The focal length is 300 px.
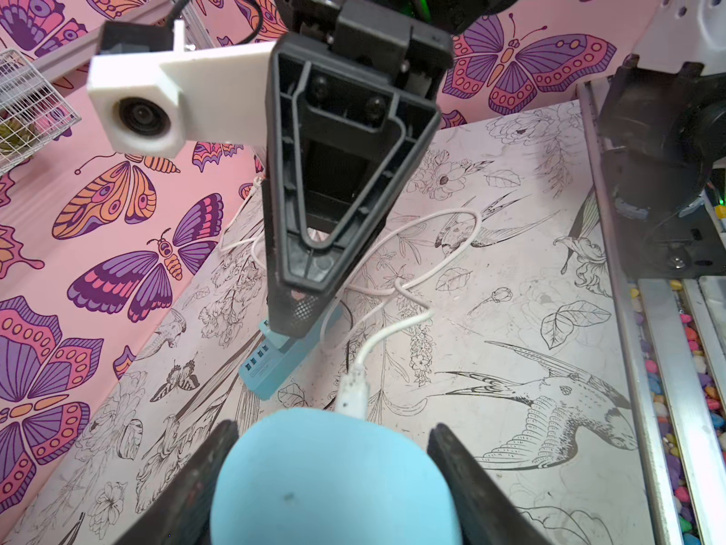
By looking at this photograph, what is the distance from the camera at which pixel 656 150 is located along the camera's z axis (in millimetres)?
291

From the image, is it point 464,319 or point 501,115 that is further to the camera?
point 501,115

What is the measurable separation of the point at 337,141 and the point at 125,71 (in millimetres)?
87

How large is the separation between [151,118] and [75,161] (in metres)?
0.57

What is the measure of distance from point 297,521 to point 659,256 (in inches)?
16.05

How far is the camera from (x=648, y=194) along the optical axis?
34.3 centimetres

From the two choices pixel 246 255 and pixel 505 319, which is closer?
pixel 505 319

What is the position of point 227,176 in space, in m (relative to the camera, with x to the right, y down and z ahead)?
(-0.360, -0.236, 0.772)

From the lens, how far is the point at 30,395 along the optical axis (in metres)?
0.44

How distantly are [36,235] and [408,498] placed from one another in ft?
2.17

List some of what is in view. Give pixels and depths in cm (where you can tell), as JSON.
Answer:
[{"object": "white cable plug", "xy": [350, 393]}, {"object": "blue USB charger block", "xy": [277, 363], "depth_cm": 38.5}]

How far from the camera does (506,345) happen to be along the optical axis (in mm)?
338

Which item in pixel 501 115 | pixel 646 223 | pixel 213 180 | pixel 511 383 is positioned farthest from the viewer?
pixel 213 180

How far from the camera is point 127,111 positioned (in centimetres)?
11.6

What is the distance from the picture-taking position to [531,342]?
1.090 ft

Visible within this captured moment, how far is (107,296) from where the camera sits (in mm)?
534

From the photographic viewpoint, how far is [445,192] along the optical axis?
1.727ft

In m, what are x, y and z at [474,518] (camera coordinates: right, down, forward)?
(0.023, 0.048, 0.067)
